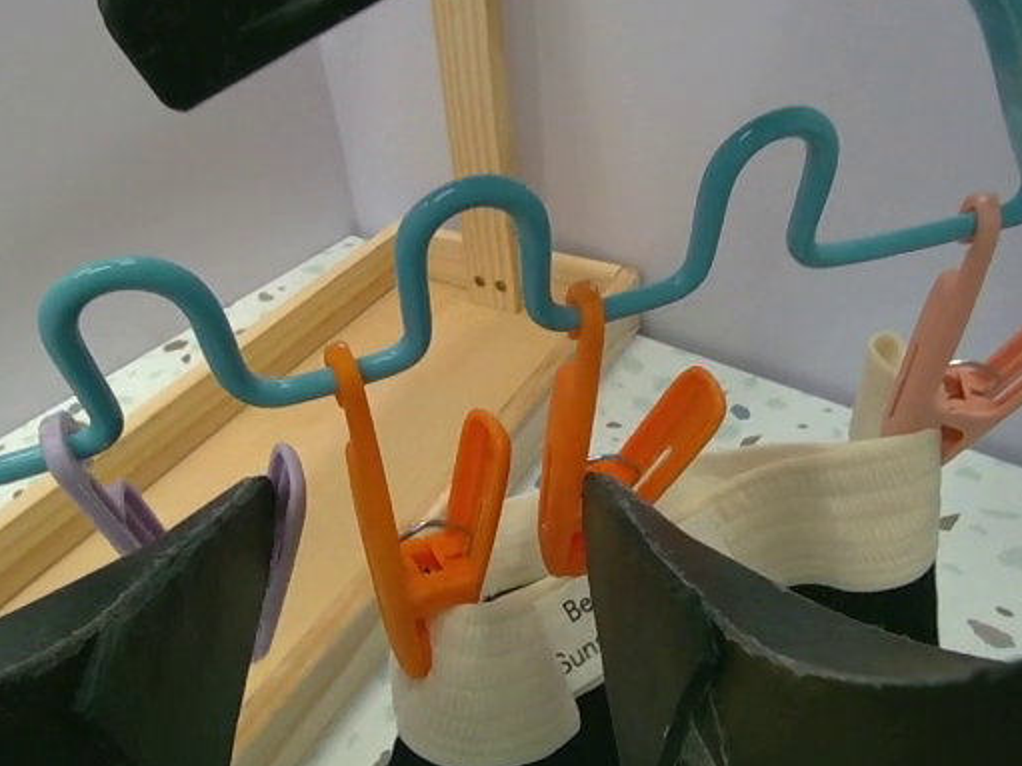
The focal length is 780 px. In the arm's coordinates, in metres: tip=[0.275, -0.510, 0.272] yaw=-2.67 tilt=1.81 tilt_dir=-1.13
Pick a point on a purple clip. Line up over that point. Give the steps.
Purple clip: pixel (123, 513)
Going straight down, the gripper lands at: (436, 515)
Offset right in the picture ~ -0.051 m
Offset up in the picture ~ -0.013 m
Picture right, in the arm's axes = (cos(yaw), sin(yaw)) = (cos(-2.67), sin(-2.67)) = (-0.891, -0.454)
Picture up, in the arm's axes = (-sin(yaw), cos(yaw)) = (0.454, -0.891)
Move = offset right * picture right + offset up * picture up = -0.051 * (-0.891, -0.454) + (-0.013) * (0.454, -0.891) = (0.040, 0.035) m
Target = tip + move = (0.275, -0.510) + (0.040, 0.035) = (0.315, -0.475) m
Length of the move = sqrt(0.040**2 + 0.035**2) = 0.053 m
Already lined up (within 0.02 m)? 0.053 >= 0.02, so no
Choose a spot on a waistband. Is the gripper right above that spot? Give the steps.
Waistband: pixel (493, 687)
Going straight down, the gripper lands at: (436, 515)
Offset right in the picture ~ 0.008 m
Offset up in the picture ~ -0.018 m
Picture right, in the arm's axes = (cos(yaw), sin(yaw)) = (cos(-2.67), sin(-2.67)) = (-0.891, -0.454)
Picture up, in the arm's axes = (-sin(yaw), cos(yaw)) = (0.454, -0.891)
Move = offset right * picture right + offset up * picture up = 0.008 * (-0.891, -0.454) + (-0.018) * (0.454, -0.891) = (-0.015, 0.012) m
Target = tip + move = (0.275, -0.510) + (-0.015, 0.012) = (0.260, -0.498) m
Length of the move = sqrt((-0.015)**2 + 0.012**2) = 0.019 m
Lined up (within 0.02 m)? 0.019 < 0.02, so yes
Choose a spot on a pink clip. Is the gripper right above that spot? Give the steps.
Pink clip: pixel (937, 345)
Going straight down, the gripper lands at: (436, 515)
Offset right in the picture ~ 0.109 m
Offset up in the picture ~ 0.030 m
Picture right, in the arm's axes = (cos(yaw), sin(yaw)) = (cos(-2.67), sin(-2.67)) = (-0.891, -0.454)
Picture up, in the arm's axes = (-sin(yaw), cos(yaw)) = (0.454, -0.891)
Move = offset right * picture right + offset up * picture up = 0.109 * (-0.891, -0.454) + 0.030 * (0.454, -0.891) = (-0.083, -0.076) m
Target = tip + move = (0.275, -0.510) + (-0.083, -0.076) = (0.192, -0.586) m
Length of the move = sqrt((-0.083)**2 + (-0.076)**2) = 0.113 m
Lined up (within 0.02 m)? 0.113 >= 0.02, so no
